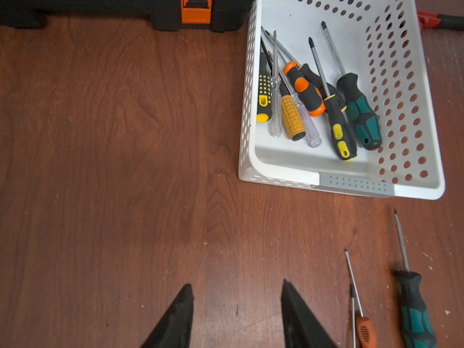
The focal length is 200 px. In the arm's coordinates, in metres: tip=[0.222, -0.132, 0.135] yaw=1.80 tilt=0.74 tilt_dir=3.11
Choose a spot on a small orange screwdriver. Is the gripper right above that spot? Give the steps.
Small orange screwdriver: at (364, 324)
Going straight down, the gripper lands at: (211, 256)
Gap right in the image ≈ 0.175 m
Gap up in the image ≈ -0.075 m
Image right, in the arm's axes = (cos(yaw), sin(yaw)) = (cos(1.80), sin(1.80)) = (-0.227, 0.974)
Image up, in the arm's axes = (-sin(yaw), cos(yaw)) = (-0.974, -0.227)
Move = gap right × image right + gap up × image up = 0.175 × (-0.227, 0.974) + (-0.075) × (-0.974, -0.227) = (0.033, 0.187) m
Target = tip + move = (0.222, -0.132) + (0.033, 0.187) = (0.255, 0.055) m
Length of the move = √(0.033² + 0.187²) = 0.190 m
Lined up (within 0.02 m)? 0.190 ≥ 0.02, so no
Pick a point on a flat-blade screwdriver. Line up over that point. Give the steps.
Flat-blade screwdriver: at (418, 334)
Going straight down, the gripper lands at: (211, 256)
Gap right in the image ≈ 0.227 m
Gap up in the image ≈ -0.082 m
Image right, in the arm's axes = (cos(yaw), sin(yaw)) = (cos(1.80), sin(1.80)) = (-0.227, 0.974)
Image up, in the arm's axes = (-sin(yaw), cos(yaw)) = (-0.974, -0.227)
Move = gap right × image right + gap up × image up = 0.227 × (-0.227, 0.974) + (-0.082) × (-0.974, -0.227) = (0.028, 0.240) m
Target = tip + move = (0.222, -0.132) + (0.028, 0.240) = (0.250, 0.108) m
Length of the move = √(0.028² + 0.240²) = 0.242 m
Lined up to begin with (within 0.02 m)? 0.242 ≥ 0.02, so no
